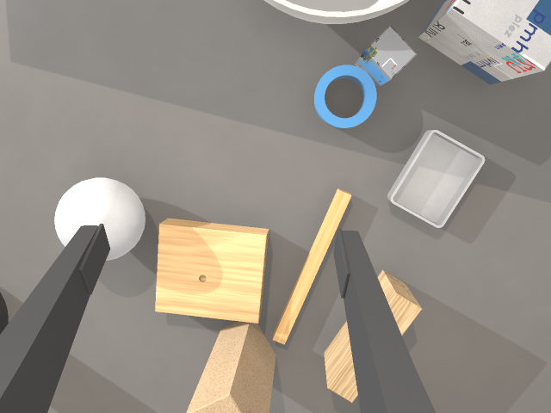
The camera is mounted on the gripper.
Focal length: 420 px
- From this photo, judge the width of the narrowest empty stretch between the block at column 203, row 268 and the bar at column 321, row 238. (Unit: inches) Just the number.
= 0.7
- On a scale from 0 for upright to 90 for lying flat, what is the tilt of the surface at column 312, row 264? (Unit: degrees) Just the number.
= 89
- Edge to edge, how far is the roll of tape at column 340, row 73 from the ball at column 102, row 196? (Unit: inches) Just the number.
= 6.2
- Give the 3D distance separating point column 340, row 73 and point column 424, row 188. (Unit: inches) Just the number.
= 4.6
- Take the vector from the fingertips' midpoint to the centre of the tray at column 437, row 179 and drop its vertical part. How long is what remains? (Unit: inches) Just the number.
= 5.0
